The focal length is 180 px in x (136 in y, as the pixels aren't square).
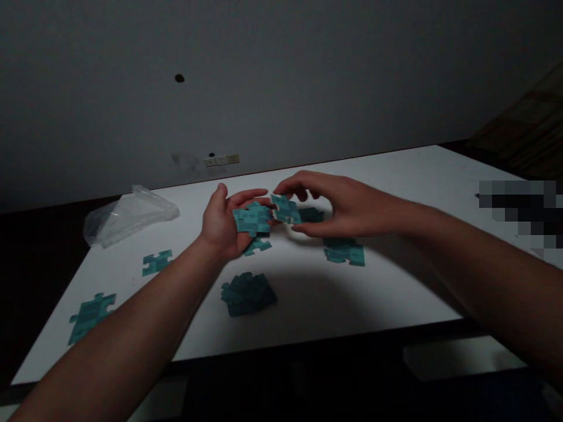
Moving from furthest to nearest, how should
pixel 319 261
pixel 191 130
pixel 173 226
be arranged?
pixel 191 130
pixel 173 226
pixel 319 261

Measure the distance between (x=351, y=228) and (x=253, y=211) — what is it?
0.14 metres

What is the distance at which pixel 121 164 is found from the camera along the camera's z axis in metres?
0.97

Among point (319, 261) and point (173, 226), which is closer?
point (319, 261)

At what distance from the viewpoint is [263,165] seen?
135.2 cm

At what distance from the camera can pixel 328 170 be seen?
546 mm

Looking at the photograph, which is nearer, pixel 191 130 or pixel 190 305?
pixel 190 305

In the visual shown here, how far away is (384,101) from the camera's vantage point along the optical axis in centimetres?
134.8

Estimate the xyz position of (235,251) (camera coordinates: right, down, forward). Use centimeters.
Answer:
(-6.9, 7.9, 26.0)

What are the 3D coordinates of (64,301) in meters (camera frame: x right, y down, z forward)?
(-0.347, 0.194, 0.233)

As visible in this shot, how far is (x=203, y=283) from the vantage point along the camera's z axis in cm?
23.8

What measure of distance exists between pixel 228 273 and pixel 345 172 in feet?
1.51

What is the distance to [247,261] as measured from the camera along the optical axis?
29.9cm

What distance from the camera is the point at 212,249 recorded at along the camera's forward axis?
23.2 cm

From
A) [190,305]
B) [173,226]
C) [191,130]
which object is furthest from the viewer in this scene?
[191,130]

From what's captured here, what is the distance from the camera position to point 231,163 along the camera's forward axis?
4.134 ft

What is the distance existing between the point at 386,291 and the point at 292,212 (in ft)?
0.61

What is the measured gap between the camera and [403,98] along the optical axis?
137.8 centimetres

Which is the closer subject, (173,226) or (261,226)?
(261,226)

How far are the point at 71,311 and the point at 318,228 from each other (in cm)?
40.3

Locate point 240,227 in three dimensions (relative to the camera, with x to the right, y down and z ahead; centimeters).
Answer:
(-6.4, 3.3, 27.8)

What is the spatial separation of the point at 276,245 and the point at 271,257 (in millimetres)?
29

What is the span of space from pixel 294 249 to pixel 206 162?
1173 mm
